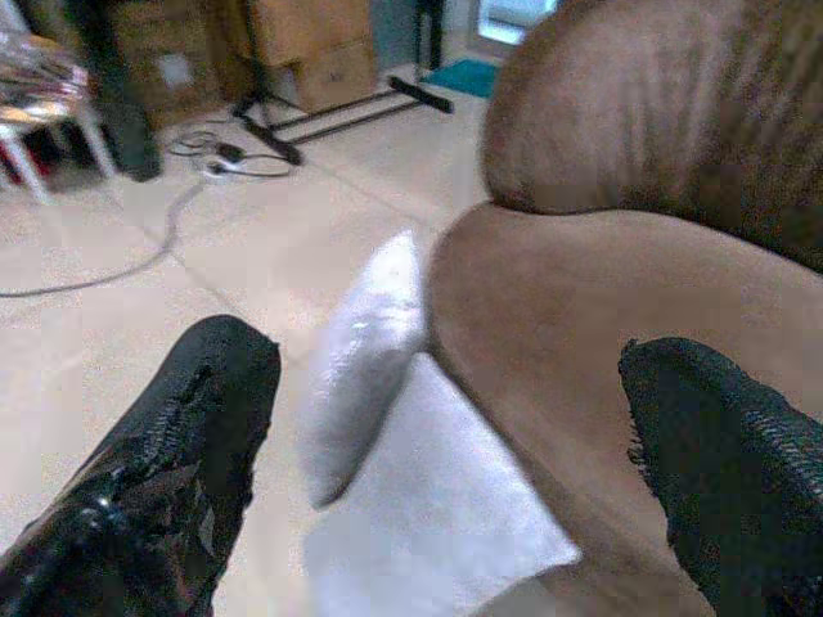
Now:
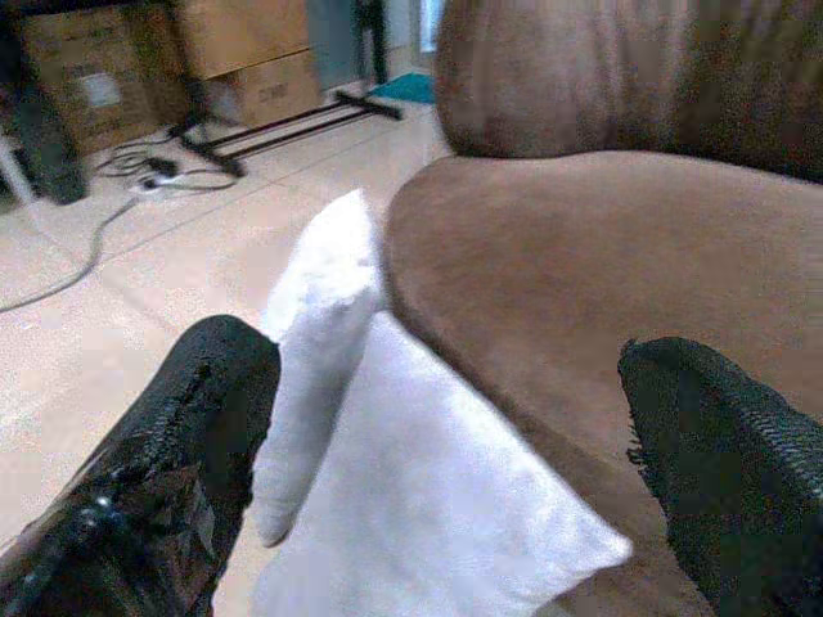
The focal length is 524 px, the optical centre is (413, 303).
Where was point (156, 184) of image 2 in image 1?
[223, 169]
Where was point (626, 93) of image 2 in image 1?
[647, 167]
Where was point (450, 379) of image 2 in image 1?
[469, 415]
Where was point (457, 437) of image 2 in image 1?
[469, 461]
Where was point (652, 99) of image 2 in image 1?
[670, 176]
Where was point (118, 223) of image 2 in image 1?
[190, 205]
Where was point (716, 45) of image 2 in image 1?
[728, 134]
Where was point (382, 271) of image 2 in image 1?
[424, 311]
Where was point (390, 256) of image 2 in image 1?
[431, 299]
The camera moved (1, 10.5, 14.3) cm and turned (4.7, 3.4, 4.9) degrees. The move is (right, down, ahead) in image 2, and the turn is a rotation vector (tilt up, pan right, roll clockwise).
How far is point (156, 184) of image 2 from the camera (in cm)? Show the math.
Match in image 1: (223, 169)
Lens distortion: small
With the camera's turn undone = (223, 169) rotated by (-4.7, -3.4, -4.9) degrees = (181, 229)
Shift in y = 229 − 184 = 45 px
Pixels from centre = 229 − 303 = -74 px
Depth = (focal length × move down − pixels from centre × move ahead) ÷ shift = (524 × 10.5 − (-74) × 14.3) ÷ 45 = (5502 − (-1058.2)) ÷ 45 = 6560.2 ÷ 45 = 145.8 cm
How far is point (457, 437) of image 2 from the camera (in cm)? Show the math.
Match in image 1: (469, 461)
Lens distortion: small
With the camera's turn undone = (469, 461) rotated by (-4.7, -3.4, -4.9) degrees = (454, 504)
Shift in y = 504 − 437 = 67 px
Pixels from centre = 504 − 303 = 201 px
Depth = (focal length × move down − pixels from centre × move ahead) ÷ shift = (524 × 10.5 − 201 × 14.3) ÷ 67 = (5502 − 2874.3) ÷ 67 = 2627.7 ÷ 67 = 39.2 cm
